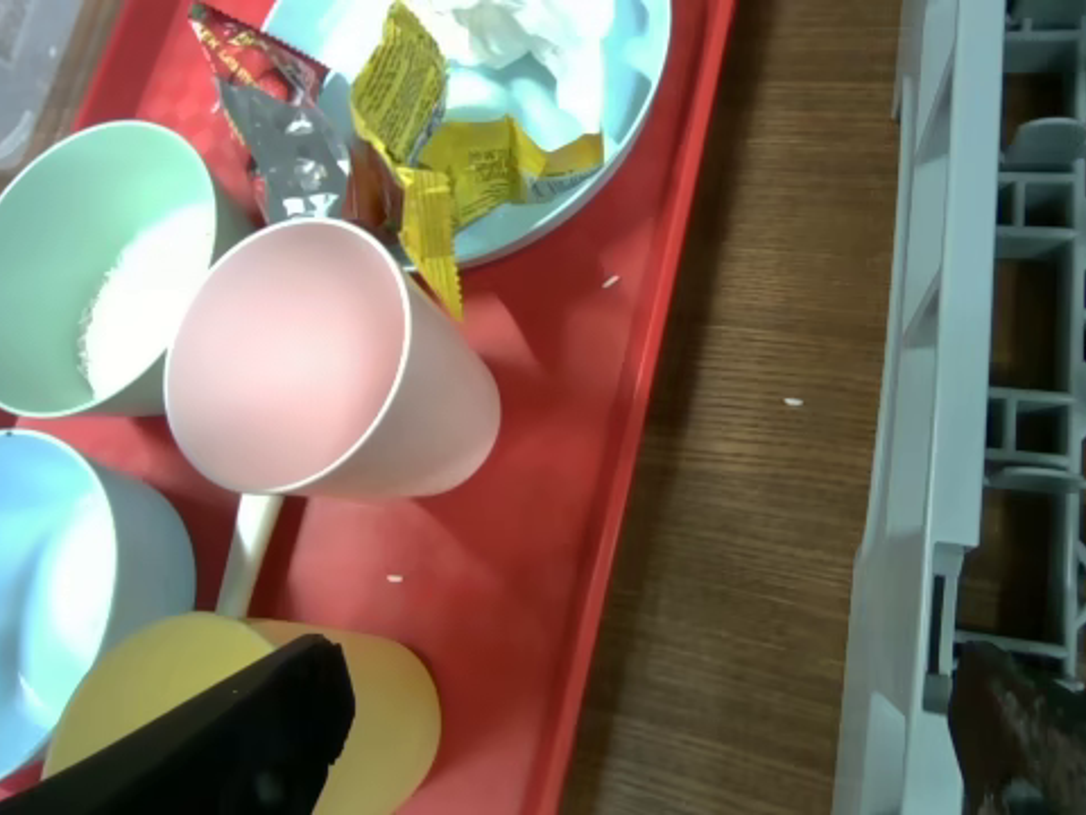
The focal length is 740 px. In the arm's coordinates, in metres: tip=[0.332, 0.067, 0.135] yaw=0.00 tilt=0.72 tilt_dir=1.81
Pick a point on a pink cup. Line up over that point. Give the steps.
Pink cup: pixel (324, 361)
Spot straight below the gripper: (735, 634)
Gap right in the image ≈ -0.121 m
Gap up in the image ≈ 0.081 m
Image right, in the arm's axes = (cos(yaw), sin(yaw)) = (cos(0.00), sin(0.00)) = (1.000, 0.000)
Image up, in the arm's axes = (-sin(yaw), cos(yaw)) = (0.000, 1.000)
Move = gap right · image right + gap up · image up = -0.121 · (1.000, 0.000) + 0.081 · (0.000, 1.000) = (-0.121, 0.081) m
Goal = tip + move = (0.332, 0.067) + (-0.121, 0.081) = (0.211, 0.148) m
Length of the move = √((-0.121)² + 0.081²) = 0.146 m
Lined up before the move (within 0.02 m)? 0.146 ≥ 0.02, so no
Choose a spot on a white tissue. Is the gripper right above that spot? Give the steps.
White tissue: pixel (512, 35)
Spot straight below the gripper: (735, 634)
Gap right in the image ≈ -0.071 m
Gap up in the image ≈ 0.205 m
Image right, in the arm's axes = (cos(yaw), sin(yaw)) = (cos(0.00), sin(0.00)) = (1.000, 0.000)
Image up, in the arm's axes = (-sin(yaw), cos(yaw)) = (0.000, 1.000)
Move = gap right · image right + gap up · image up = -0.071 · (1.000, 0.000) + 0.205 · (0.000, 1.000) = (-0.071, 0.205) m
Goal = tip + move = (0.332, 0.067) + (-0.071, 0.205) = (0.261, 0.272) m
Length of the move = √((-0.071)² + 0.205²) = 0.217 m
Lined up (within 0.02 m)? 0.217 ≥ 0.02, so no
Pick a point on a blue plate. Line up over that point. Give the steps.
Blue plate: pixel (559, 103)
Spot straight below the gripper: (735, 634)
Gap right in the image ≈ -0.056 m
Gap up in the image ≈ 0.183 m
Image right, in the arm's axes = (cos(yaw), sin(yaw)) = (cos(0.00), sin(0.00)) = (1.000, 0.000)
Image up, in the arm's axes = (-sin(yaw), cos(yaw)) = (0.000, 1.000)
Move = gap right · image right + gap up · image up = -0.056 · (1.000, 0.000) + 0.183 · (0.000, 1.000) = (-0.056, 0.183) m
Goal = tip + move = (0.332, 0.067) + (-0.056, 0.183) = (0.276, 0.250) m
Length of the move = √((-0.056)² + 0.183²) = 0.191 m
Lined up before the move (within 0.02 m)? 0.191 ≥ 0.02, so no
